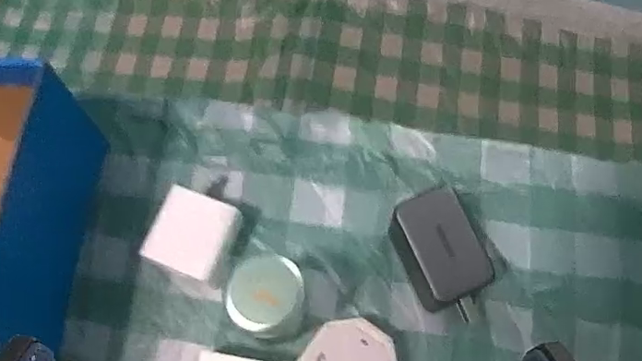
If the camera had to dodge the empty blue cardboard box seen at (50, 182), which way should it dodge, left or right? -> right
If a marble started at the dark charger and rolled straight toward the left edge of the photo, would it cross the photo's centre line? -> yes
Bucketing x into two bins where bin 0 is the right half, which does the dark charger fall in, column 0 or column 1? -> column 0
